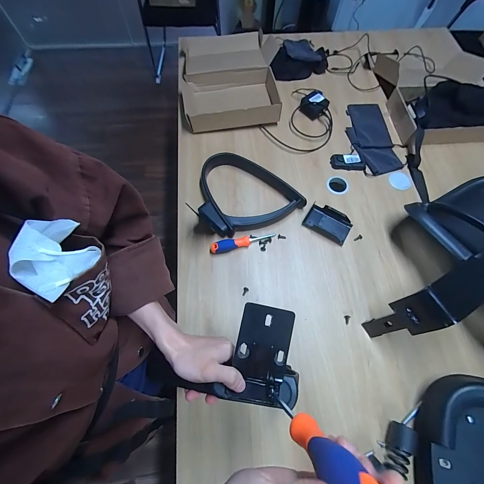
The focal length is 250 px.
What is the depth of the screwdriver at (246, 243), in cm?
68.9
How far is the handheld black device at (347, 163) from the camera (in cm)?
80.9
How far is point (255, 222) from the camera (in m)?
0.718
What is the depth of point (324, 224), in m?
0.701
